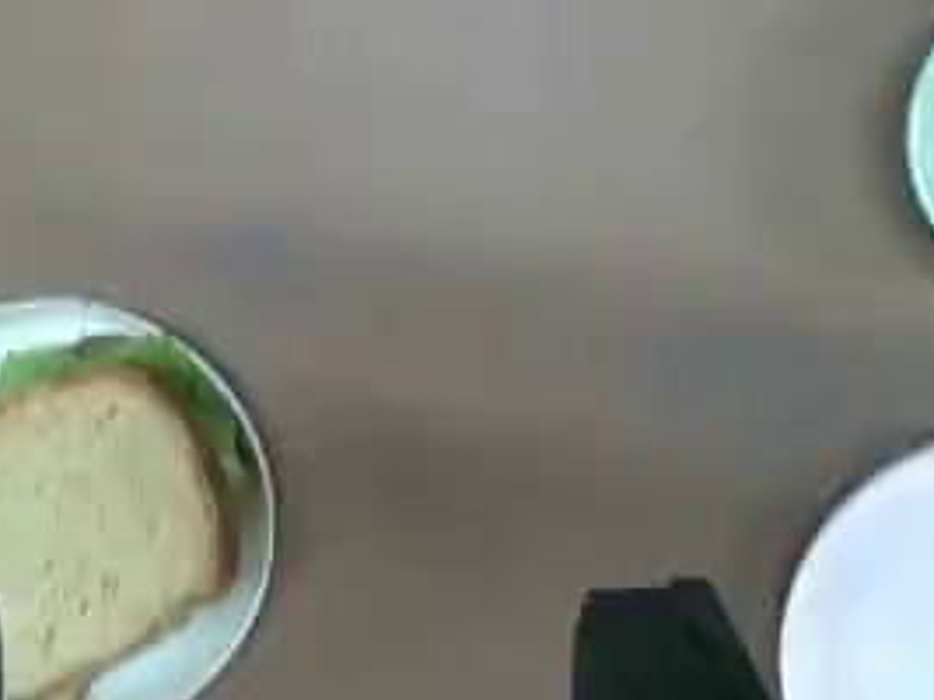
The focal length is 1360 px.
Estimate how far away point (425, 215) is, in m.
0.566
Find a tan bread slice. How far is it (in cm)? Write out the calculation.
Position in the image: (64, 502)
Endpoints: (0, 412), (126, 654)
Span in pixels = √((126 − 0)² + (654 − 412)²) = 273 px
Physical span ≈ 10.4 cm
Depth = focal length × physical span / span in pixels = 1360 × 10.4 / 273 = 51.8 cm
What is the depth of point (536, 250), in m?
0.561
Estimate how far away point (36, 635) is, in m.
0.512
